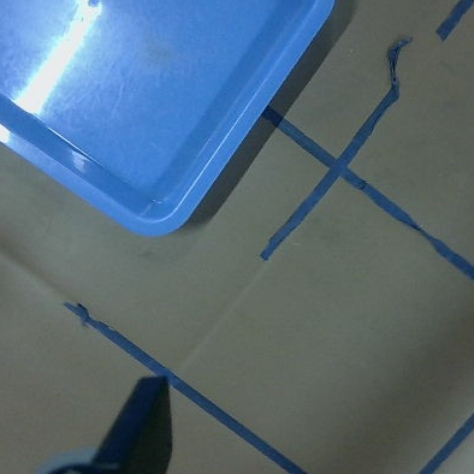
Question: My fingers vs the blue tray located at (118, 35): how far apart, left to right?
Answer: 16.0 centimeters left

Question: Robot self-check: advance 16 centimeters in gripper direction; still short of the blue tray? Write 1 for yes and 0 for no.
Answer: 1

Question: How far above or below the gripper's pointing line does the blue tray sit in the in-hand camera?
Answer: 14.7 centimeters up

